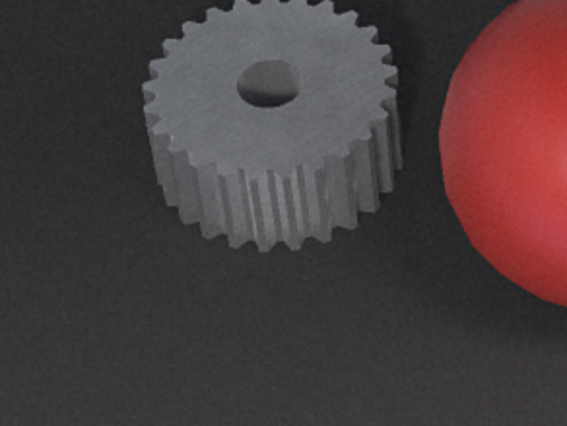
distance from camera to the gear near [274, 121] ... 0.542 meters.
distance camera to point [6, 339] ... 0.540 meters.
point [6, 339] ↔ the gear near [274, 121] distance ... 0.071 meters.
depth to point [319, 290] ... 0.541 meters.
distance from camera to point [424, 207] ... 0.553 meters.
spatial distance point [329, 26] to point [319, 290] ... 0.059 meters.
